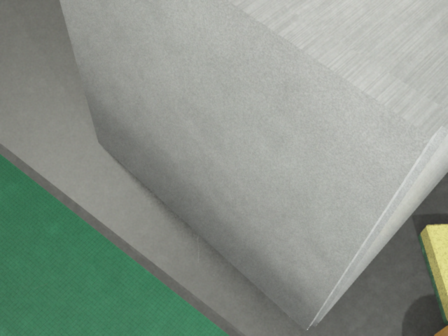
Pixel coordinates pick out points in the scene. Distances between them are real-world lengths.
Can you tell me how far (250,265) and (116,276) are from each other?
0.863 m

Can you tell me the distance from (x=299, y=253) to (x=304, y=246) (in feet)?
0.043

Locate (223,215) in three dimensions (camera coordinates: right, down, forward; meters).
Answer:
(0.000, 0.039, 0.420)

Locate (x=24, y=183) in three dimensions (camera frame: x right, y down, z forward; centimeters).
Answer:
(-52.8, 4.2, 137.0)

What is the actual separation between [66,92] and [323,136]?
0.398m

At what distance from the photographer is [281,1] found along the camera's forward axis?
25.0 cm

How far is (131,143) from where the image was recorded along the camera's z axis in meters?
0.471

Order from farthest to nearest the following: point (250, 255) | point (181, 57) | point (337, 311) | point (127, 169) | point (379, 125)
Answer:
point (127, 169) > point (337, 311) > point (250, 255) > point (181, 57) > point (379, 125)

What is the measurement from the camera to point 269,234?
37.8 cm

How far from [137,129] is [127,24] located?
0.397 ft

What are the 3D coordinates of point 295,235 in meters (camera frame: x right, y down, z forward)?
(0.048, 0.046, 0.349)

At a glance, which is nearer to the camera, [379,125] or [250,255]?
[379,125]

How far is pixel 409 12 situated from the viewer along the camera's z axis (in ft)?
0.820

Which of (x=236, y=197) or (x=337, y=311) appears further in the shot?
(x=337, y=311)

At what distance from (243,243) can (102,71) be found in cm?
18.1

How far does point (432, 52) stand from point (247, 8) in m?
0.087

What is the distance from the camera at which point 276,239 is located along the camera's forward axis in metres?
0.375

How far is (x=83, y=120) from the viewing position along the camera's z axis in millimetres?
560

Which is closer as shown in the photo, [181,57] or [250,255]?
[181,57]

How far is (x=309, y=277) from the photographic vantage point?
0.375 m

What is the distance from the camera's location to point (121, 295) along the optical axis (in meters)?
1.220

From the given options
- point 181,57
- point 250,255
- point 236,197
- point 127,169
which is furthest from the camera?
point 127,169

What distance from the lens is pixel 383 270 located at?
0.482 m
